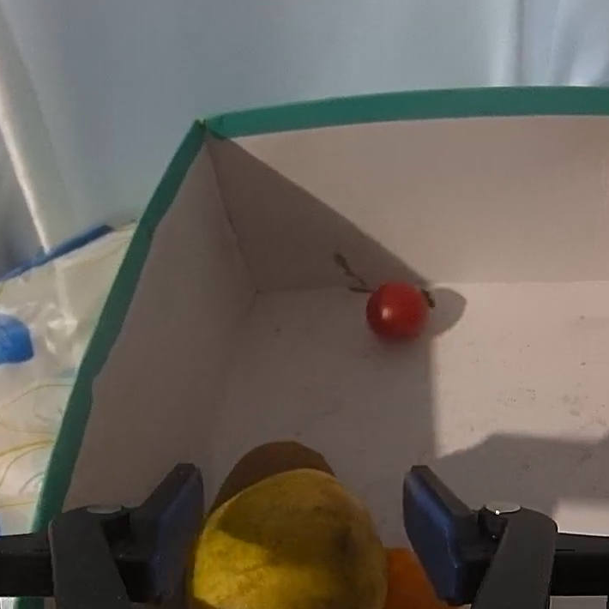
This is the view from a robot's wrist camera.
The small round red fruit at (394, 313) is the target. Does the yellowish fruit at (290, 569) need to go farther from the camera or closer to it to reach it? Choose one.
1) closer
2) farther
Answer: 2
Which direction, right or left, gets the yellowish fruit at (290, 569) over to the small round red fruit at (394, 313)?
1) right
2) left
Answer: 1
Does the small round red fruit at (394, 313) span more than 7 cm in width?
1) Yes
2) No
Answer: 2
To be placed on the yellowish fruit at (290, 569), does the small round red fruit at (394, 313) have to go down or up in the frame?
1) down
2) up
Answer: 1
